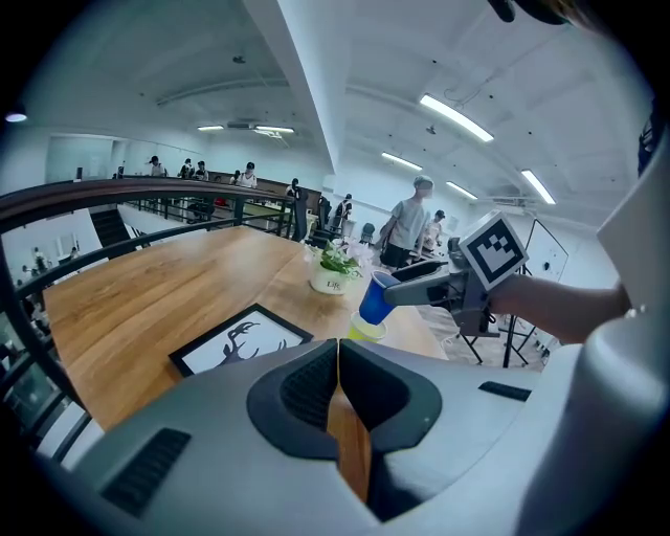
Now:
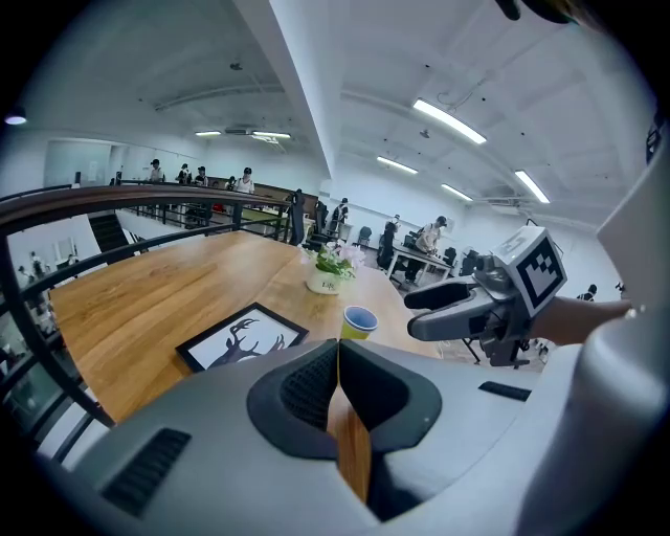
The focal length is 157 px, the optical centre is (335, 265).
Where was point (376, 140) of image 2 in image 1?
[381, 136]
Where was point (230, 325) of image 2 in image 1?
[228, 329]
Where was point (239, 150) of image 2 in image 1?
[242, 144]
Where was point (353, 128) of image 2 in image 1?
[358, 123]
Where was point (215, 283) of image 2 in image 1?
[213, 281]
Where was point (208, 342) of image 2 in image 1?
[204, 349]
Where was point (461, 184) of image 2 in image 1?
[466, 182]
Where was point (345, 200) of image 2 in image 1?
[349, 196]
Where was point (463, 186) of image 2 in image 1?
[468, 184]
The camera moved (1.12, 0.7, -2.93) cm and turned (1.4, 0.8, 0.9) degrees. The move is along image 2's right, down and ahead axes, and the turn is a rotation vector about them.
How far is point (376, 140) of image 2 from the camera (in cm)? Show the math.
Match in image 1: (381, 136)
Lens distortion: too large to triangulate
Depth ~ 375.6 cm
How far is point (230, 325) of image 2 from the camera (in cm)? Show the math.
Match in image 1: (228, 329)
Lens distortion: too large to triangulate
Depth ~ 26.9 cm
